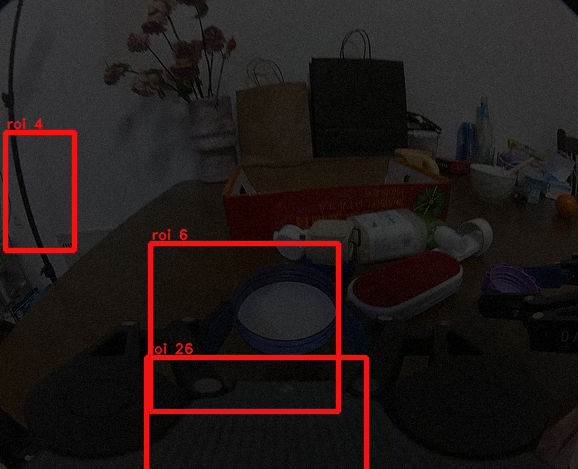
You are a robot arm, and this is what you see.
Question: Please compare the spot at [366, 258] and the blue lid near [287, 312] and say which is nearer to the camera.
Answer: The blue lid near [287, 312].

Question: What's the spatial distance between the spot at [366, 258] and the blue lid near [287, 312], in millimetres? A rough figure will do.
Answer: 154 millimeters.

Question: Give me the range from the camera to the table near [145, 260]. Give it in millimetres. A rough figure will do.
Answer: 335 millimeters.

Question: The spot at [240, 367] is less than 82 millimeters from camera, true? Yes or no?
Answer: No.

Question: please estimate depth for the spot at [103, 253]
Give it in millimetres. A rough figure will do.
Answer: 365 millimeters.

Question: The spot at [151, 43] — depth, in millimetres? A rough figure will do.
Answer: 605 millimeters.

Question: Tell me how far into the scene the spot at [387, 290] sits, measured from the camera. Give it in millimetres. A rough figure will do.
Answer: 204 millimeters.

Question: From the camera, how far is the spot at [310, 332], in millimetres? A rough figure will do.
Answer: 140 millimeters.

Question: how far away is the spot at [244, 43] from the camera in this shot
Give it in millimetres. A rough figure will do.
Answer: 630 millimeters.

